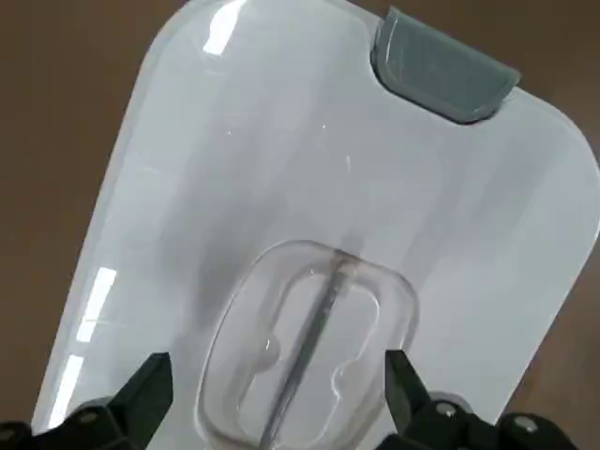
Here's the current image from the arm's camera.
Tell me if pixel [311, 171] is nearer to the camera than 30 centimeters.
Yep
Could you work out the distance between pixel [311, 171] and pixel [397, 68]?
Approx. 7.8 centimeters
How far does the camera sit from pixel [284, 183]?
Approx. 21.7 centimeters
For this image, determine the depth of pixel [298, 233].
Approx. 22.6 centimeters
How far away from the viewer does pixel [509, 221] sit?
Approx. 25.4 centimeters
